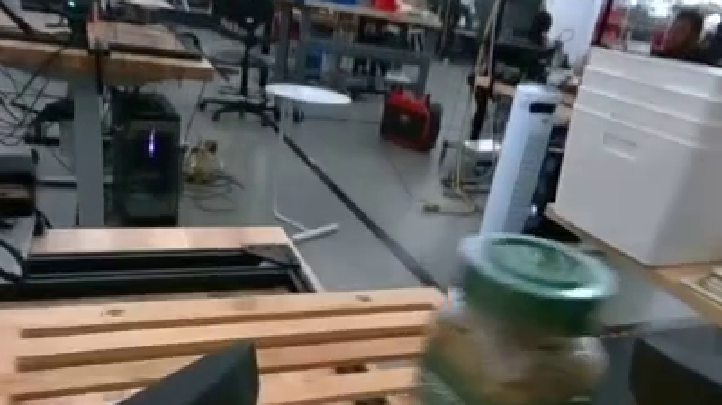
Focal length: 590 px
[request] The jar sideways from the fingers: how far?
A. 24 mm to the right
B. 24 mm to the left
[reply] A. 24 mm to the right
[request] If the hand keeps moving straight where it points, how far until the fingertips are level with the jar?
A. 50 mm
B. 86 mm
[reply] A. 50 mm
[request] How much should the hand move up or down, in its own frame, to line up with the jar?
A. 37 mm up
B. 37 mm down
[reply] B. 37 mm down
